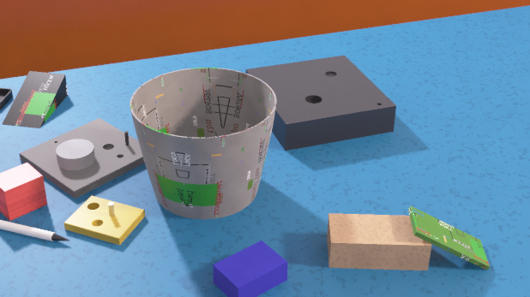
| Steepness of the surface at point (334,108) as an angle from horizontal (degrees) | 0 |
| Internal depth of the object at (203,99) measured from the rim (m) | 0.105 |
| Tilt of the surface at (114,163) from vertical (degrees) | 90 |
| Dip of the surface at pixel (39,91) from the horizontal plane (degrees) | 19 |
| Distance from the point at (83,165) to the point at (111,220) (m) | 0.105 |
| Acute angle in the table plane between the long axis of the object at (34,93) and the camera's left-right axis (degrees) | 80 |
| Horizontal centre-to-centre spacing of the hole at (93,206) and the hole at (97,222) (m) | 0.030 |
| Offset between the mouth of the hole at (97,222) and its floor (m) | 0.004 |
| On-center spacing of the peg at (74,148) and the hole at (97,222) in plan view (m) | 0.124 |
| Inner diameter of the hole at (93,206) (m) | 0.013 |
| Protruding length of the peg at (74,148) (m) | 0.016 |
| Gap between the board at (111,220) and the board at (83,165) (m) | 0.018 |
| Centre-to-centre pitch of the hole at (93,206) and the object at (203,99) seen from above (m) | 0.127 |
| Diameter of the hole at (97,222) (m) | 0.012 |
